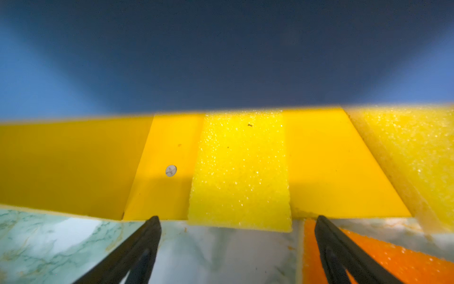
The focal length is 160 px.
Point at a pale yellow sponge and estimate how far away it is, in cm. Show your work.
Position in the image: (240, 195)
Edges: (195, 164), (287, 171)
Span in pixels = √((287 - 195)² + (171 - 164)²) = 92 px
Actual span ≈ 6.6 cm
Depth = focal length · actual span / span in pixels = 160 · 6.6 / 92 = 11.5 cm
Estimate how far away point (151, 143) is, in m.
0.15
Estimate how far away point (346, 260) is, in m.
0.07
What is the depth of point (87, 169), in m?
0.09
